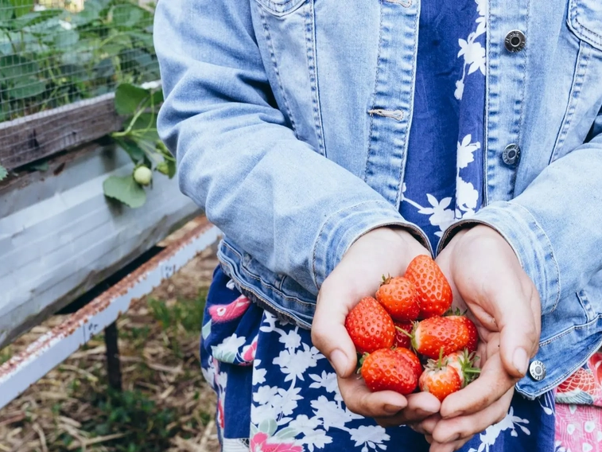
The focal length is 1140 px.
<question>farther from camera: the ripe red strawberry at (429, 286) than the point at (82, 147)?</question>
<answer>no</answer>
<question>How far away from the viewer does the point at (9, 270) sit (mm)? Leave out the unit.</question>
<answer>982</answer>
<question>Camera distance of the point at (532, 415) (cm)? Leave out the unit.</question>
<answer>84.3</answer>
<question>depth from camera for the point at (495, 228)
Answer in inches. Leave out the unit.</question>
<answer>29.5</answer>
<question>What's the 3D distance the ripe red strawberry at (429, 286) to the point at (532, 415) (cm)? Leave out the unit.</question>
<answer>14.3</answer>
